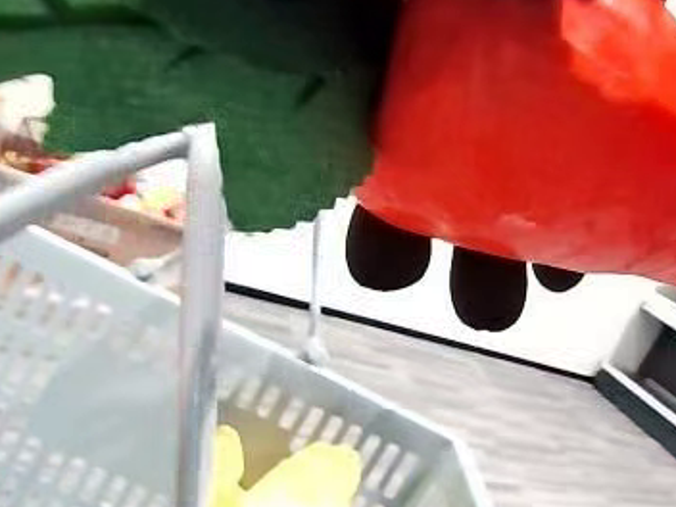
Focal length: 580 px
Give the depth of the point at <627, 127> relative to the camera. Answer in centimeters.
7.0 cm
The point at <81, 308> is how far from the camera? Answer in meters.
0.366 m
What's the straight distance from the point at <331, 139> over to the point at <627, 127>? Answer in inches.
1.5 in
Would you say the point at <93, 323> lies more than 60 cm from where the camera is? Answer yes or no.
no
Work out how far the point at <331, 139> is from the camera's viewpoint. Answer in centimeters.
7.8 cm
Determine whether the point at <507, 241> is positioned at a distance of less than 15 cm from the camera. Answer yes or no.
yes
